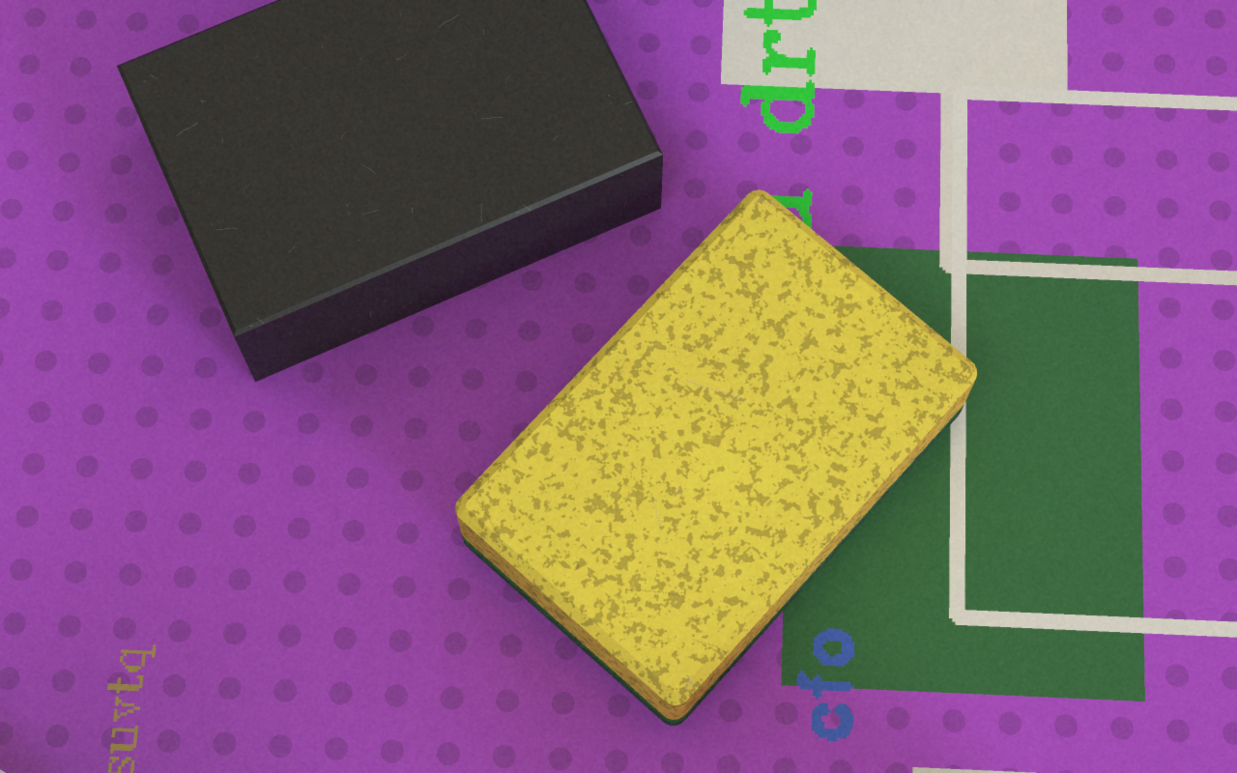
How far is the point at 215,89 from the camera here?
0.484 meters

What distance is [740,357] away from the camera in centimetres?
47.2

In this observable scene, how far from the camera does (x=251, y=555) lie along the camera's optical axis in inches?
19.18

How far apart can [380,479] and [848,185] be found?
112 mm

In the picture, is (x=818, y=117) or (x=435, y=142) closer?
(x=435, y=142)

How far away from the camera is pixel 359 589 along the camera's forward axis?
48.5 centimetres

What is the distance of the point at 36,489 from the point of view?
0.491 meters

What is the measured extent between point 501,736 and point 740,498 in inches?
2.58

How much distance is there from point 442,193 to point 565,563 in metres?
0.075

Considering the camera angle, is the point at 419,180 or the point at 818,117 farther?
the point at 818,117

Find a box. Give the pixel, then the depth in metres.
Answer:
(388, 156), 0.479 metres

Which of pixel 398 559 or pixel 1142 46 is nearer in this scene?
pixel 398 559

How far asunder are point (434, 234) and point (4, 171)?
9.8 centimetres

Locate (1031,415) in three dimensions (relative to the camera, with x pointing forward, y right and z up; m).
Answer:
(0.495, 0.081, -0.006)

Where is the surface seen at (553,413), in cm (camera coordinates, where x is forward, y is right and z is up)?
(46.9, -1.2, -0.5)

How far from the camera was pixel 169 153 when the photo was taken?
1.574ft

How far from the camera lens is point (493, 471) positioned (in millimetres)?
466

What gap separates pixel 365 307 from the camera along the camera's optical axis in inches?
19.12
